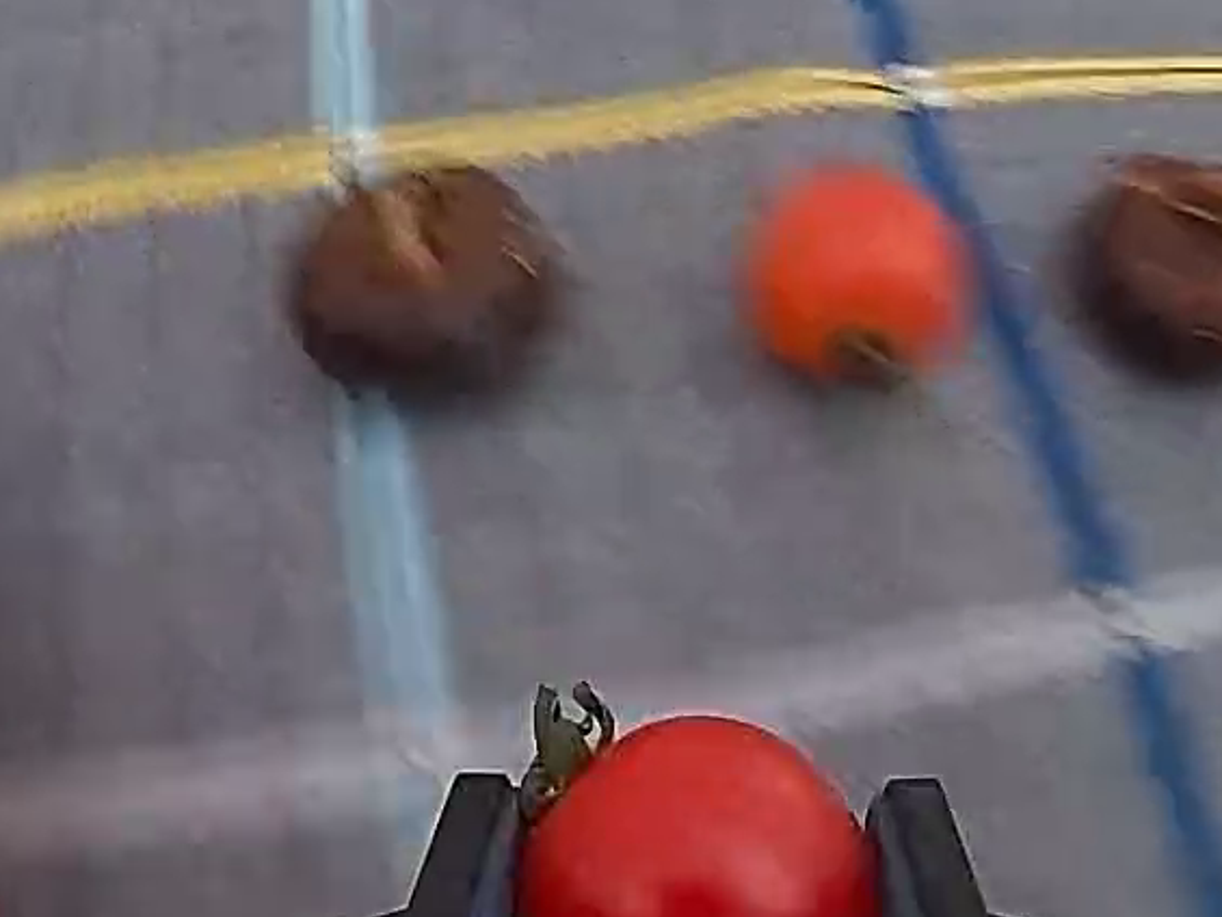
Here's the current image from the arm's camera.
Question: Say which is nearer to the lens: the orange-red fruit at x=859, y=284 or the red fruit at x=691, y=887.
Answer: The red fruit.

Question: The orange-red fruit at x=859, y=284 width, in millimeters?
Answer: About 34 millimeters.

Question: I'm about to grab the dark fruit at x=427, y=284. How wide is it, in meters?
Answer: About 0.039 meters.

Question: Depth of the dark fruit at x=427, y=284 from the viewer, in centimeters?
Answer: About 18.6 centimeters.

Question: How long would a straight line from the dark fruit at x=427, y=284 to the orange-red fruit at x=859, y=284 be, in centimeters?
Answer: About 6.2 centimeters.

